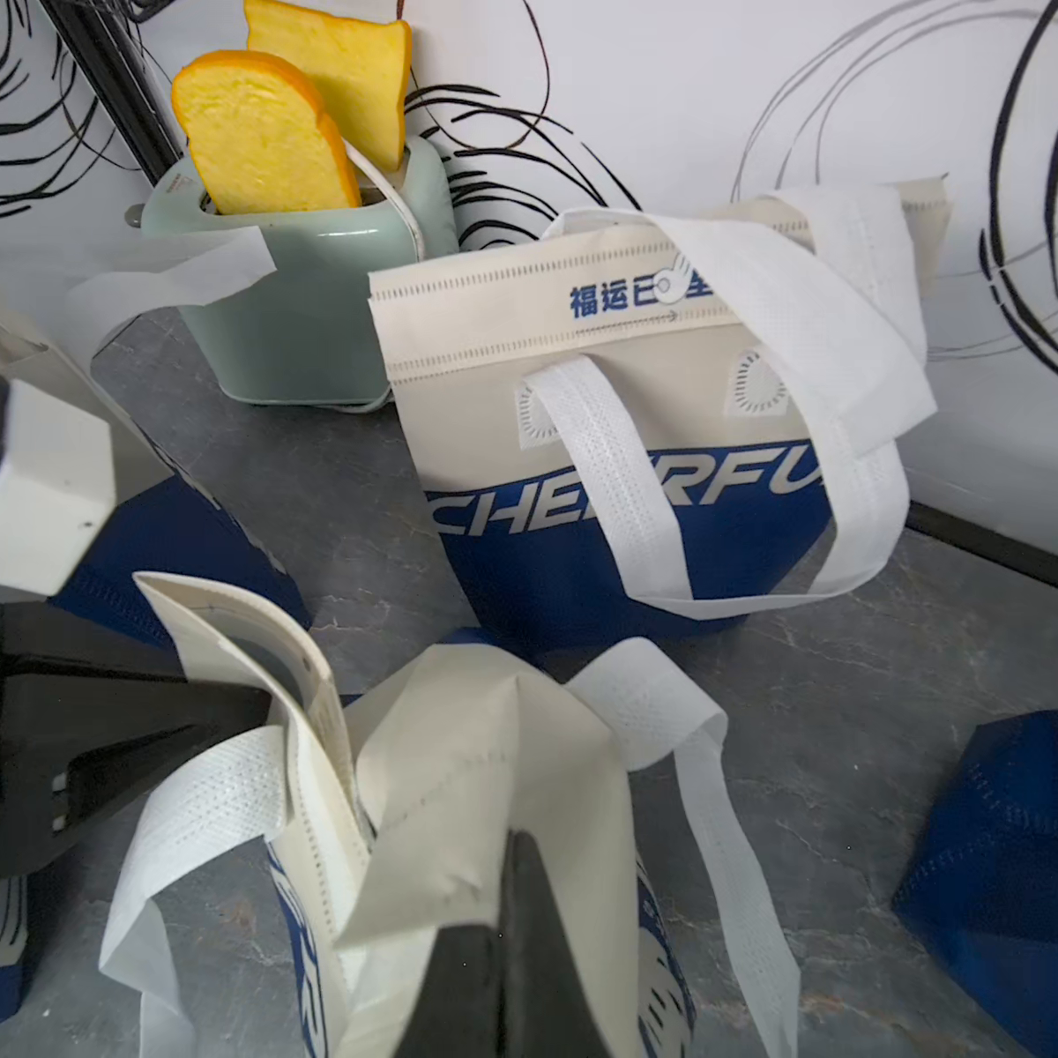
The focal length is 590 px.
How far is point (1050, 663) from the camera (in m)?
0.370
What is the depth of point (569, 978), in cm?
6.5
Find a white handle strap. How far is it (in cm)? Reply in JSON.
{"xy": [219, 806], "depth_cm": 17.8}
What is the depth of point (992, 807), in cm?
29.2
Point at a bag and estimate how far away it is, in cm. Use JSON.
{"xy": [642, 376], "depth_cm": 23.4}
